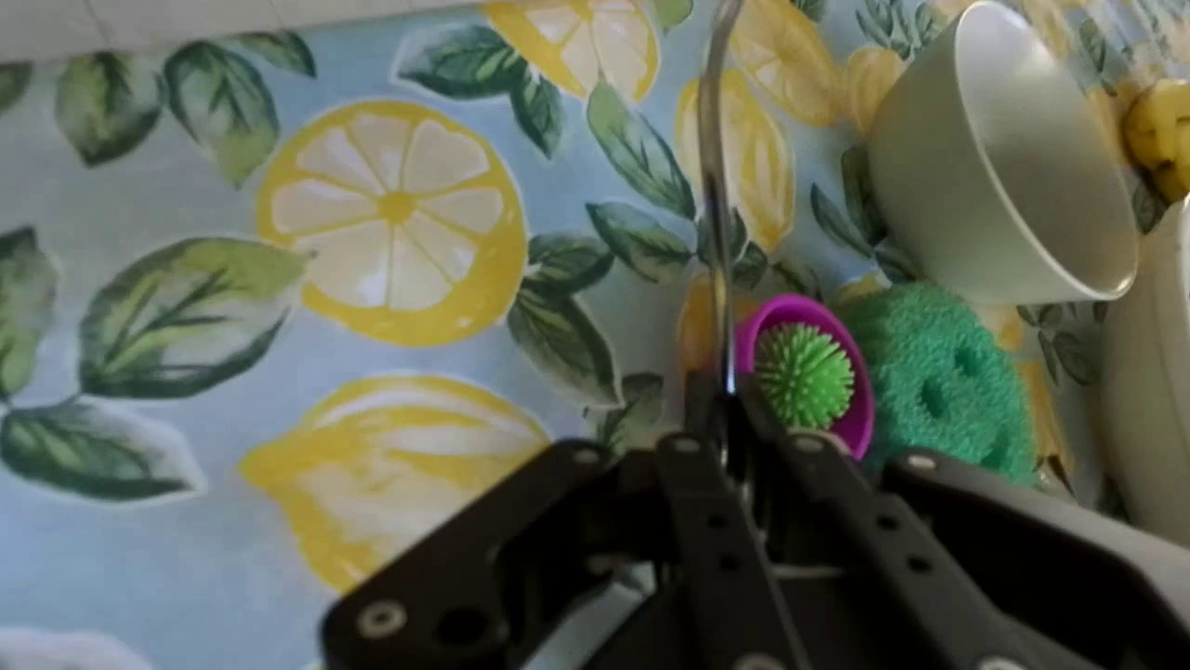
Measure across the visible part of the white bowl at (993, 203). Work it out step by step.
Physical size ≈ 12.5 cm
Edge pixels: (932, 43), (1051, 302)
Apparent size = sqrt((1051 - 932)^2 + (302 - 43)^2) = 285 px
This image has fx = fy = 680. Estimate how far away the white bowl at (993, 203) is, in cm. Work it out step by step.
Distance from the camera = focal length * physical size / apparent size = 680 * 12.5 / 285 = 29.8 cm
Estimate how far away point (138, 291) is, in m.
0.154
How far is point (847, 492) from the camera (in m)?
0.106
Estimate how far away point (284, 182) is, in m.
0.178
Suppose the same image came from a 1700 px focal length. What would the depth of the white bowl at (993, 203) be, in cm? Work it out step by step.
Distance from the camera = focal length * physical size / apparent size = 1700 * 12.5 / 285 = 74.6 cm
